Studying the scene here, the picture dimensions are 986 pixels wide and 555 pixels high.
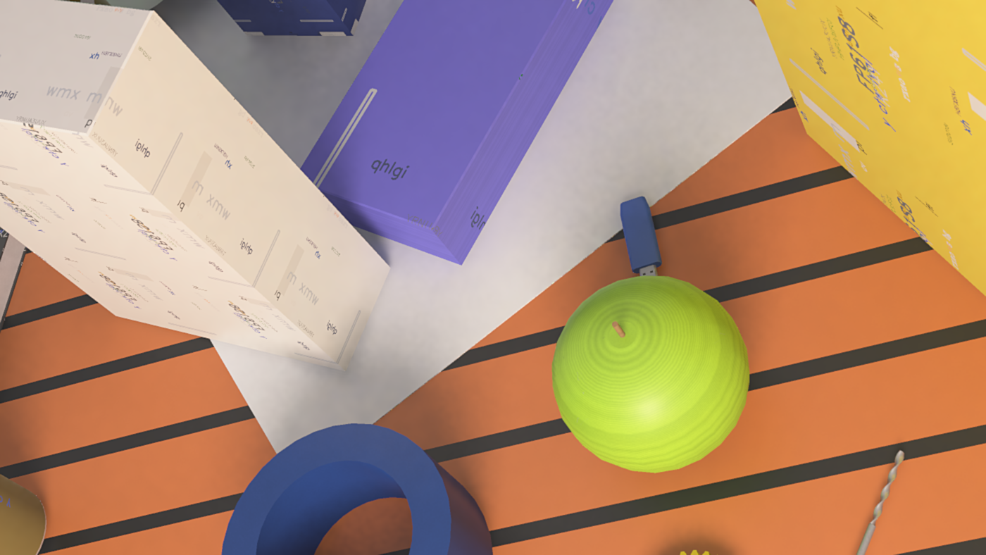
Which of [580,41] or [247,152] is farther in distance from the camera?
[580,41]

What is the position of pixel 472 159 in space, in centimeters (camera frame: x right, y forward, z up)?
(-1.0, 76.6, 5.7)

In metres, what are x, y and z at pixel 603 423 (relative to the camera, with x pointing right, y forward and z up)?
(0.045, 0.644, -0.060)

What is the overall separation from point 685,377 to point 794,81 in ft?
0.497

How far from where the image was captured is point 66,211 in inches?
27.87

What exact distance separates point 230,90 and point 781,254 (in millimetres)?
351

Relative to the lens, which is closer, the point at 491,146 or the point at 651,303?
the point at 651,303

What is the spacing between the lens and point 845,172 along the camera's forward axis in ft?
2.392

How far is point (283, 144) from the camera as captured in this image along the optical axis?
87.0 centimetres

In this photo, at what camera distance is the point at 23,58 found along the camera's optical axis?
638 mm

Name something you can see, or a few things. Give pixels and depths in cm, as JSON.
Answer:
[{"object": "box", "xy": [168, 189], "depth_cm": 64.8}]

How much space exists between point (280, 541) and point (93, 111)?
22.1cm

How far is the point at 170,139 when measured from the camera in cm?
64.4

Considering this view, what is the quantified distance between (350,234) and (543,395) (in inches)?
4.87

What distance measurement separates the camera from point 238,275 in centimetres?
69.9

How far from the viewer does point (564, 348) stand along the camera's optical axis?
0.661 m

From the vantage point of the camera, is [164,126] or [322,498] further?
[322,498]

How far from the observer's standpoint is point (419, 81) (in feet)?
2.632
